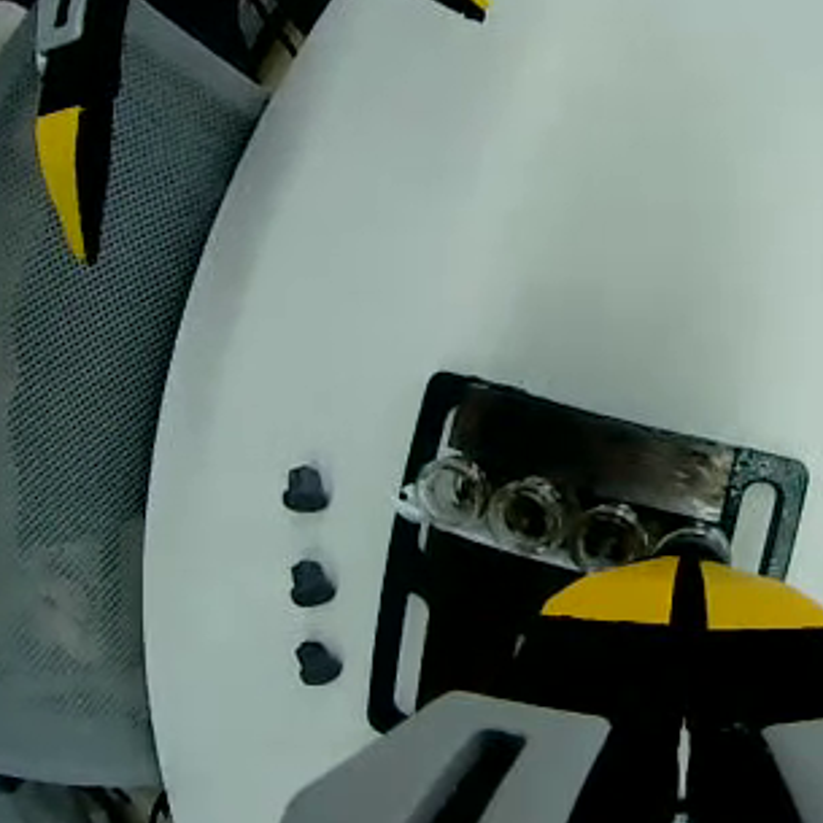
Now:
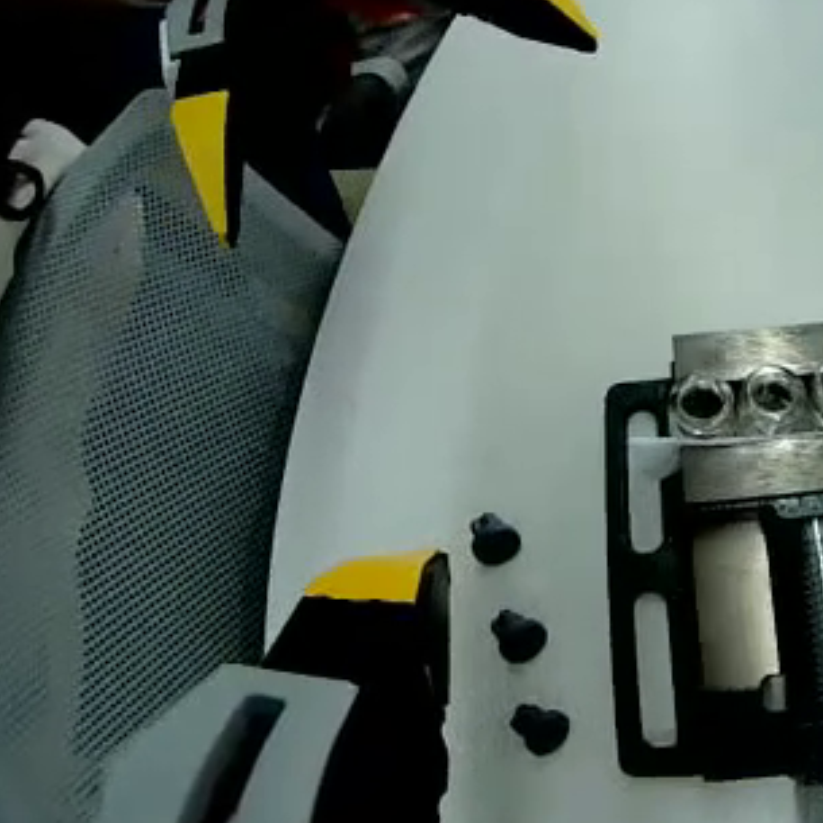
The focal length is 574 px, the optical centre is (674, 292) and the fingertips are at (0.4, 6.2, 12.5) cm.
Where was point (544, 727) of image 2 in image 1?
[321, 667]
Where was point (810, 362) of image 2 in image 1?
[593, 487]
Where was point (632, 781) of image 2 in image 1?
[377, 728]
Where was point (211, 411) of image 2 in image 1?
[120, 283]
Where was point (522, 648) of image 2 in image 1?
[313, 597]
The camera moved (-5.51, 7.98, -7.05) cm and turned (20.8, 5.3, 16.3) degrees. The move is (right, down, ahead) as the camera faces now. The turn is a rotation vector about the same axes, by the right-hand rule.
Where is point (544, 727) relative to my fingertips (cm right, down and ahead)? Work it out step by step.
In image 1: (321, 667)
Lens distortion: too large to triangulate
Depth by eye: about 14.6 cm
Right of the camera: about -4.3 cm
Down from the camera: about 14.4 cm
From the fingertips = (right, down, depth) - fingertips = (-4.3, 14.4, 14.6) - (0.4, 6.2, 12.5) = (-4.7, 8.2, 2.1) cm
Between the fingers? no
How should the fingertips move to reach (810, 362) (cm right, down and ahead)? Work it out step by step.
In image 1: (593, 487)
Lens distortion: small
Without the rotation = (593, 487) rotated by (-20.8, -5.3, -16.3) degrees = (620, 799)
Shift in y = 799 - 362 = 437 px
Pixels from centre = 799 - 292 = 507 px
Depth = (focal length * move down - pixels from centre * move ahead) / shift = (574 * 7.98 - 507 * (-7.05)) / 437 = (4580.52 - (-3574.35)) / 437 = 8154.87 / 437 = 18.7 cm
Right of the camera: about 4.5 cm
Down from the camera: about 2.4 cm
From the fingertips = (right, down, depth) - fingertips = (4.5, 2.4, 18.7) - (0.4, 6.2, 12.5) = (4.1, -3.8, 6.2) cm
Between the fingers? no
